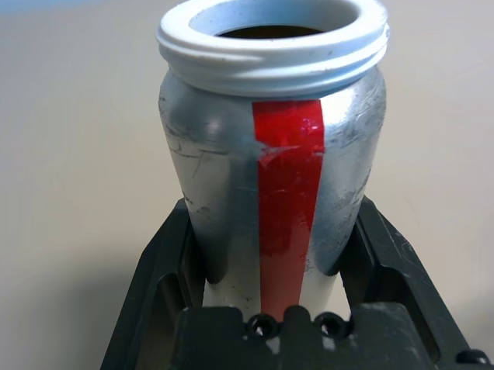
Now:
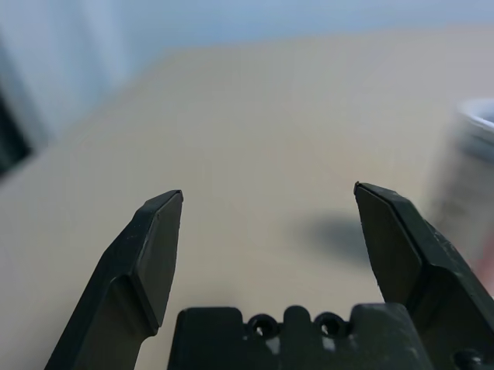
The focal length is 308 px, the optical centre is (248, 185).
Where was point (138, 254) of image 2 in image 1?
on the gripper
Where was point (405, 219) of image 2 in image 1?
on the gripper
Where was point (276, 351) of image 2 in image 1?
on the gripper
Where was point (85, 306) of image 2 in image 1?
on the gripper
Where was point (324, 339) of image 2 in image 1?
on the gripper
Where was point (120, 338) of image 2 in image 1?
on the gripper
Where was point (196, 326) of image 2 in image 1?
on the gripper
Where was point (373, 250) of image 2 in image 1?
on the gripper
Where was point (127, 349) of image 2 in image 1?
on the gripper
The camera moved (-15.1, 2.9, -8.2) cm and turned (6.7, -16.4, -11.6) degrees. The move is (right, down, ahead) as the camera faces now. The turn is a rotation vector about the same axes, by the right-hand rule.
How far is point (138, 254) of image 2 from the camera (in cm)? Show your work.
In image 1: it moves with the camera, so can't triangulate
Estimated depth ≈ 8.3 cm
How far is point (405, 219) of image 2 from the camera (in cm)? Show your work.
In image 1: it moves with the camera, so can't triangulate
Estimated depth ≈ 9.2 cm
